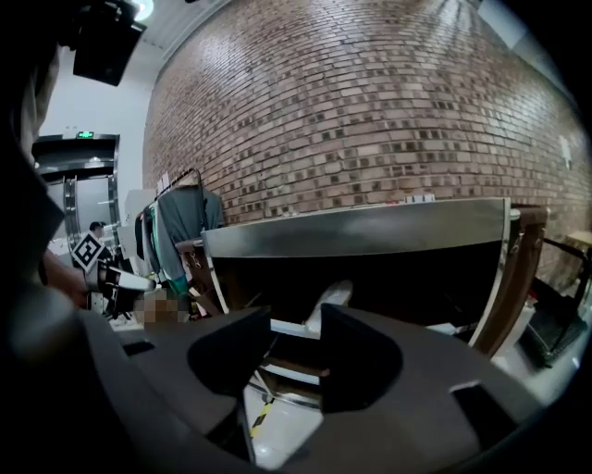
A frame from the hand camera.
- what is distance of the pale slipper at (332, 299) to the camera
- ~40.6 cm
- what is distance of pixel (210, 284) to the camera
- ~46.5 cm
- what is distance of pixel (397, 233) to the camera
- ~19.6 cm
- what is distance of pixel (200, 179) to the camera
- ~76.8 cm
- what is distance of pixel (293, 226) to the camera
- ~26.0 cm
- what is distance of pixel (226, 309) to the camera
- ~40.0 cm
